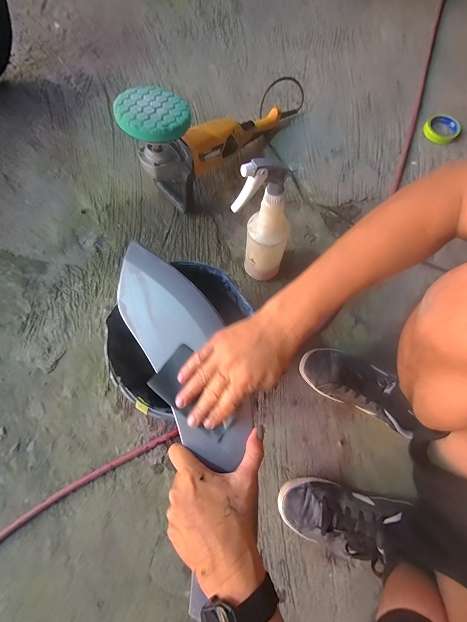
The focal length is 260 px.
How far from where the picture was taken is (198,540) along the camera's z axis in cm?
26.8

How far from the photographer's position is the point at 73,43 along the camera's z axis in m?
0.84

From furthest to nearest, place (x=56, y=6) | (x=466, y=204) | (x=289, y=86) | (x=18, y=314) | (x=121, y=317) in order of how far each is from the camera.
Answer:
(x=56, y=6), (x=289, y=86), (x=18, y=314), (x=121, y=317), (x=466, y=204)

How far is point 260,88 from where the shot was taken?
791mm

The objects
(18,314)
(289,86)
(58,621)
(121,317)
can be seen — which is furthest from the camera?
(289,86)

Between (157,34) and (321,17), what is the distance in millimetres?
573

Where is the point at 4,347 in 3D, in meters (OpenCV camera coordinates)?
(-0.538, 0.086, 0.601)

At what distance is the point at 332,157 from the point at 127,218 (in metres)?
0.60

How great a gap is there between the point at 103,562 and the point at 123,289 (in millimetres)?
542

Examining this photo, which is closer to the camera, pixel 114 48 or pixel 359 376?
pixel 359 376

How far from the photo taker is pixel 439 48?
2.689 ft

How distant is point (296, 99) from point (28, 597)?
133.1cm

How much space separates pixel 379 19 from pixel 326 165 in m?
0.66

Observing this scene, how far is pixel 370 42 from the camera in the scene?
2.812ft

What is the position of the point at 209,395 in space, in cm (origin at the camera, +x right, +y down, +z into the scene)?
(-2.9, 10.2, 30.6)

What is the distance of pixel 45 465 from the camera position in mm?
542

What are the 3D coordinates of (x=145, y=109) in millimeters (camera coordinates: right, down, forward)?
(-160, -367, 465)

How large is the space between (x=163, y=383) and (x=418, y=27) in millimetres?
1341

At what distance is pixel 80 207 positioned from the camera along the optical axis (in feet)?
2.28

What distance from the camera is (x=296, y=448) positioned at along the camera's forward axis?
0.54 meters

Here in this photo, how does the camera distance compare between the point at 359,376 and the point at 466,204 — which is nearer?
the point at 466,204

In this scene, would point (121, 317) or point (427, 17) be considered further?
point (427, 17)

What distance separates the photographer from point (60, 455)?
545 mm
